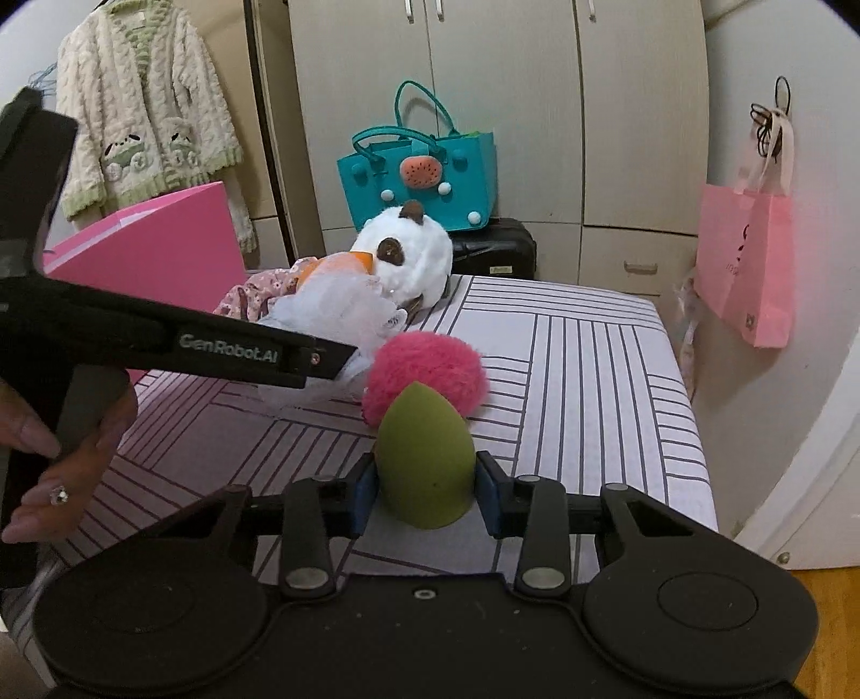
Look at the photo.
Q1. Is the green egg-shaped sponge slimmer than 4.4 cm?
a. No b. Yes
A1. b

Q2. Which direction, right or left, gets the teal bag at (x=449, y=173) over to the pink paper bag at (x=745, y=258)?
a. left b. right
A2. b

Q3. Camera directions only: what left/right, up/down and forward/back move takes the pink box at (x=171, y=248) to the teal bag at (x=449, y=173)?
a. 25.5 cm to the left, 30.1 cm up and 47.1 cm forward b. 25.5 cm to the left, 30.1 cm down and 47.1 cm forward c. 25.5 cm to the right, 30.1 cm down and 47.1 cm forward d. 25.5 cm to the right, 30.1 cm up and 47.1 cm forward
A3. d

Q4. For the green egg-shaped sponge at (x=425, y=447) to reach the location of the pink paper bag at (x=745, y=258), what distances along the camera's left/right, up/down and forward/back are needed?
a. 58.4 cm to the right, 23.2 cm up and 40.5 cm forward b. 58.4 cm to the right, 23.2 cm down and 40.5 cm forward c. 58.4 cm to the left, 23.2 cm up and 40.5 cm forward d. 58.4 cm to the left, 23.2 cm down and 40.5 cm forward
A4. a

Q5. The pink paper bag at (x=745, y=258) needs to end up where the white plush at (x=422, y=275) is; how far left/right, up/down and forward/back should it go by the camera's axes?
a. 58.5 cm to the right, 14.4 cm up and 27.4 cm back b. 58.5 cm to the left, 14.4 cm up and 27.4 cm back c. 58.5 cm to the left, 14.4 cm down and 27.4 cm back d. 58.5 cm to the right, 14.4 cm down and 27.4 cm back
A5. c

